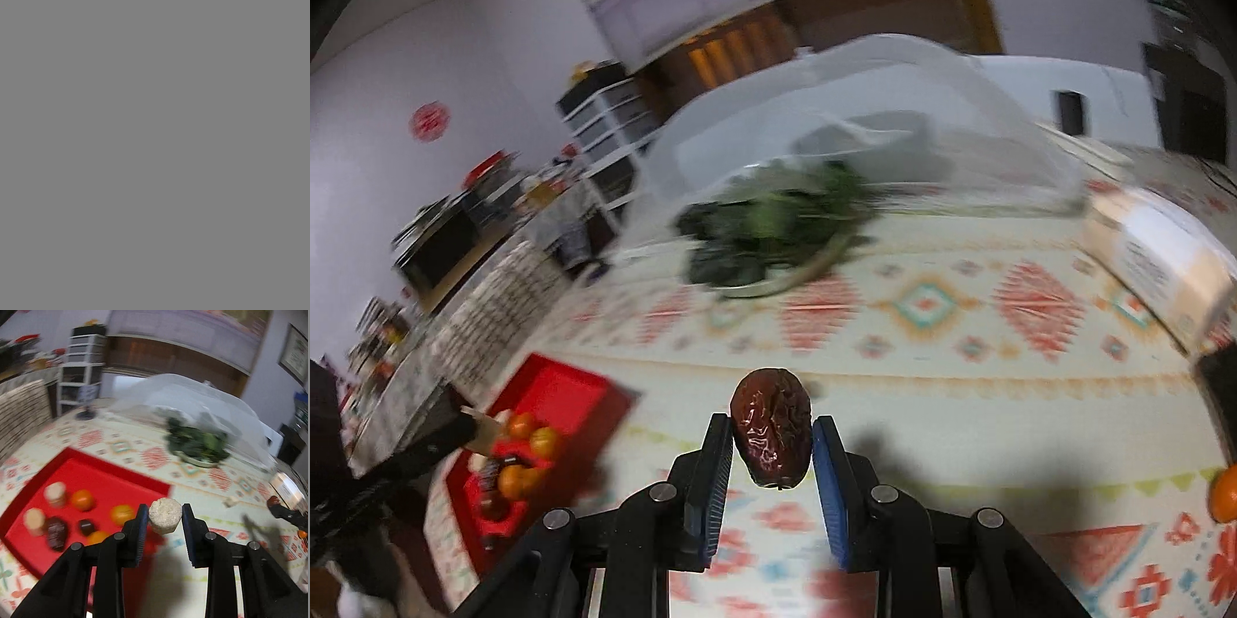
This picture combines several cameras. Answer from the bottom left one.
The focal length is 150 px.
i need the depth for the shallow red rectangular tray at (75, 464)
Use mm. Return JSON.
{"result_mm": 279}
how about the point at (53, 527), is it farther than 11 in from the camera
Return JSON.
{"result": false}
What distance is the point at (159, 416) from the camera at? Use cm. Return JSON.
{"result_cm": 49.7}
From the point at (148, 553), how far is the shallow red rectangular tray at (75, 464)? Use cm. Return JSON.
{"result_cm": 22.6}
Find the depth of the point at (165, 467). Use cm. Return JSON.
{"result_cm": 34.3}
